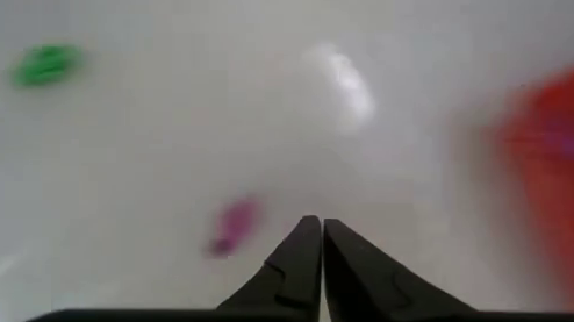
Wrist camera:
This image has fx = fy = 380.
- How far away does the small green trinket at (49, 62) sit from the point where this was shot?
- 0.225 metres or so.
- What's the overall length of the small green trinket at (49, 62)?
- Maybe 0.039 metres.
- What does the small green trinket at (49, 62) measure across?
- Looks like 0.023 metres.
